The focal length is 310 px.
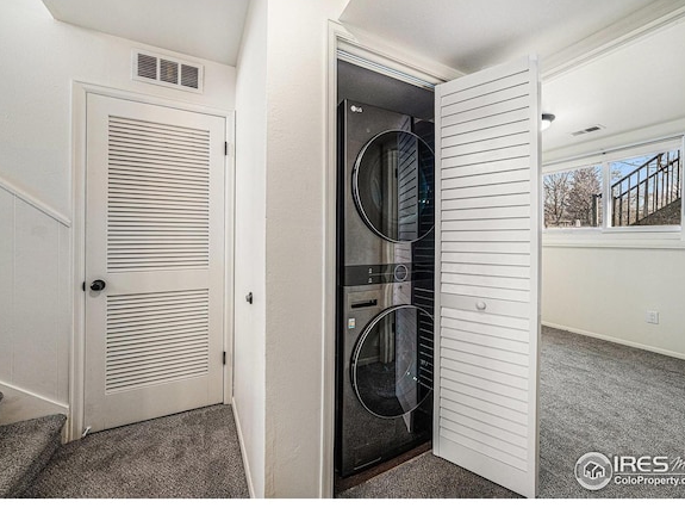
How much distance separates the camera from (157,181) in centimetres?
190

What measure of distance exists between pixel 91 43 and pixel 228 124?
79 cm

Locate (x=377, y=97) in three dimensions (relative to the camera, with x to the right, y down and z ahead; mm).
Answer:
(189, -881, 1706)

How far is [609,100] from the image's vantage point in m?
2.56

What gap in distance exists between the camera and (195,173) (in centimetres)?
200

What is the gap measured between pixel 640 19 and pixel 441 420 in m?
1.91

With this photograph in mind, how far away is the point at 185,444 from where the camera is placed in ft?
5.57

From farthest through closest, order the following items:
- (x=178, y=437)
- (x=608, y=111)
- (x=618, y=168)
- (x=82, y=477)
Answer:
(x=618, y=168)
(x=608, y=111)
(x=178, y=437)
(x=82, y=477)

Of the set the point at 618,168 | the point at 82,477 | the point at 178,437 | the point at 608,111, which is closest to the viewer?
the point at 82,477

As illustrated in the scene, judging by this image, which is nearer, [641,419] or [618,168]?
[641,419]

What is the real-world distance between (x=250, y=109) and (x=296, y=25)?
45 centimetres

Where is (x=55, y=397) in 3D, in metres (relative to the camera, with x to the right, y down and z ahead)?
(-1.58, 0.77, 1.68)

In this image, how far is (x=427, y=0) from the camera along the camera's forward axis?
3.88ft

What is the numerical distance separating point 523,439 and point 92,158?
2603mm

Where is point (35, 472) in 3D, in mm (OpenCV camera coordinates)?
(-1415, 992, 1403)

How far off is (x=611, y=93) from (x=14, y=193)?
13.1 ft

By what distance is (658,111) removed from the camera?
9.19ft

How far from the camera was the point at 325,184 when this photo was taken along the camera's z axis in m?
1.22

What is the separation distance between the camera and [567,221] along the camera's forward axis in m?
3.99

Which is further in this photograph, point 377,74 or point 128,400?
point 128,400

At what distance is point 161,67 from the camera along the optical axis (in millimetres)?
1883

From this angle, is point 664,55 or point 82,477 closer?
point 82,477

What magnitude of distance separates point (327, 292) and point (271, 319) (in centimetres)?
24
